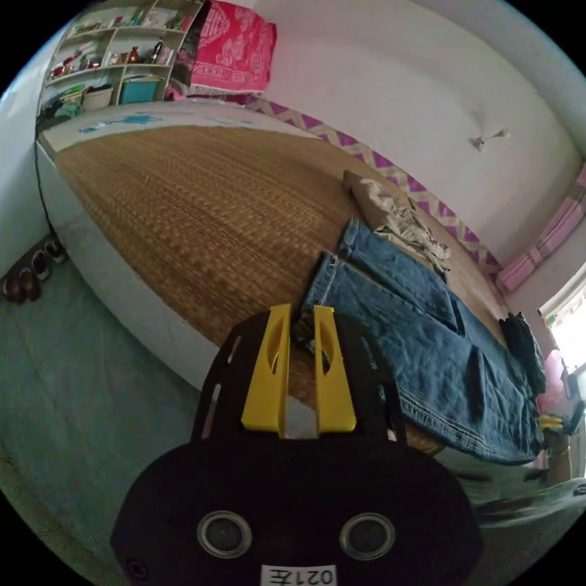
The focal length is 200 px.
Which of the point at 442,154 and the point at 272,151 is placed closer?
the point at 272,151

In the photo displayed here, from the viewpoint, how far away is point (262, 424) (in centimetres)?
5.9

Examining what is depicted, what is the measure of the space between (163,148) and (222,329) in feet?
1.648

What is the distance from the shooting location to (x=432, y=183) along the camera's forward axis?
1576mm

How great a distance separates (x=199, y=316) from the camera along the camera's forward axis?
0.665ft

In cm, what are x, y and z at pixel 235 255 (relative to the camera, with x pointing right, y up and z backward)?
(-7.0, 4.6, -24.0)

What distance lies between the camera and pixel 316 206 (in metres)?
0.427

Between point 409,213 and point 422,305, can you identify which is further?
point 409,213

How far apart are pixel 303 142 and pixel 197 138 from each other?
814mm

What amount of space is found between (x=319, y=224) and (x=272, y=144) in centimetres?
61.6

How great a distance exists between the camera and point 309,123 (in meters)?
1.691

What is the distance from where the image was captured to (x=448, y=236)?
1.455 m

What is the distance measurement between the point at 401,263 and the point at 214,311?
0.396 meters

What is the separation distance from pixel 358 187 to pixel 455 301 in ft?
1.470

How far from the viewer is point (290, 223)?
1.093 feet

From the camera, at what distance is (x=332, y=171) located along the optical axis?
2.482 ft

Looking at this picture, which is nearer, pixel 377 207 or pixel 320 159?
pixel 377 207

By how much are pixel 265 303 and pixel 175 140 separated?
22.90 inches

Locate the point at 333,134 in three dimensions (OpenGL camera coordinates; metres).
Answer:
(0.388, 1.631, -1.690)

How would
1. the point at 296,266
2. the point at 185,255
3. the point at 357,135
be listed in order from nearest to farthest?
the point at 185,255 → the point at 296,266 → the point at 357,135

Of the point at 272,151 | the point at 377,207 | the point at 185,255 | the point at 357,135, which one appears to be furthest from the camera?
the point at 357,135

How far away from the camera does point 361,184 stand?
552mm

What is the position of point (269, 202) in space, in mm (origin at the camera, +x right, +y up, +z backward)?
(-45, 168, -356)
